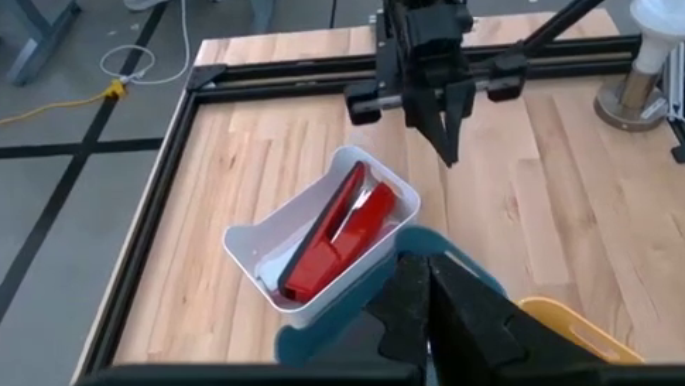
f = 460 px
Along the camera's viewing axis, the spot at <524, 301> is 42 centimetres out.
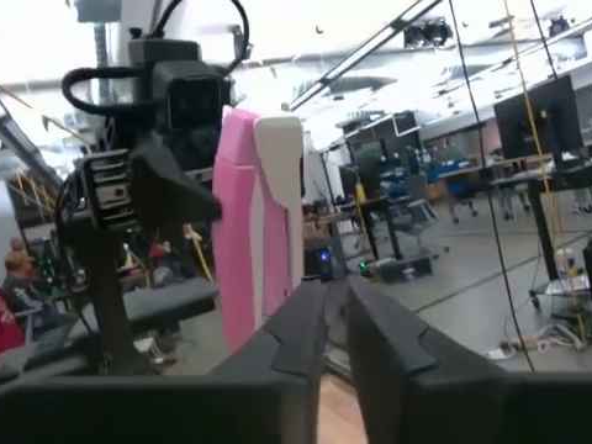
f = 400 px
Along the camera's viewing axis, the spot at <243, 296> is 27 centimetres out.
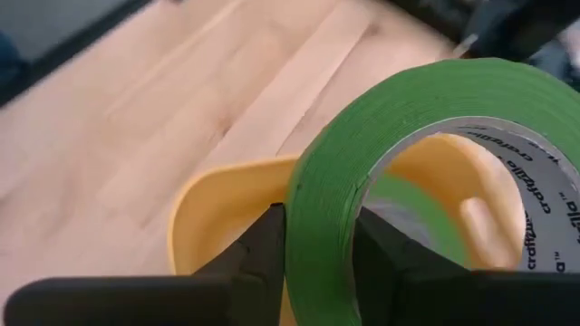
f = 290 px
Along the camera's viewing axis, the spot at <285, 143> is 26 centimetres out.
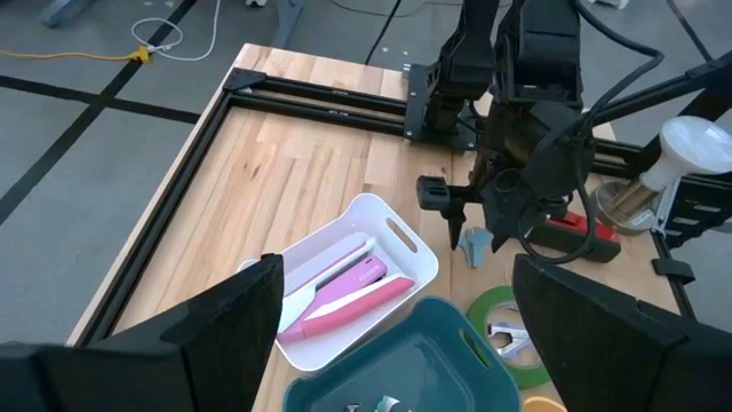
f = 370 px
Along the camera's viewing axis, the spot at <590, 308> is 8 centimetres out.
